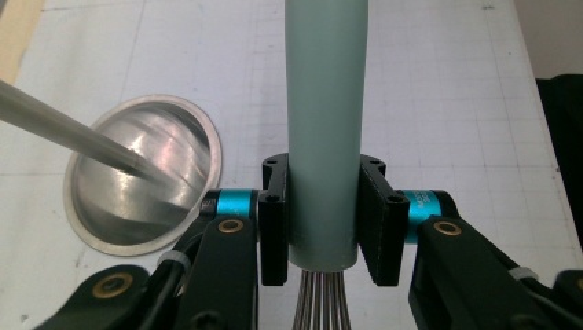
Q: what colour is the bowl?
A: silver
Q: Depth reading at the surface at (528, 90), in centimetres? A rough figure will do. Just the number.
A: 24
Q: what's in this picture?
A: A black gripper with blue accents holds a whisk by its pale green handle over a white work surface, with a shiny metal bowl and a thin rod off to the left.
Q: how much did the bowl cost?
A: can't tell from the photo
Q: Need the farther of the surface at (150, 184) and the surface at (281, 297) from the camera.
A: surface at (150, 184)
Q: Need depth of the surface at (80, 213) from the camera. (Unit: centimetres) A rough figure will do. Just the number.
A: 25
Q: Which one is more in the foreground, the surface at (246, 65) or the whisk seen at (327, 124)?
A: whisk seen at (327, 124)
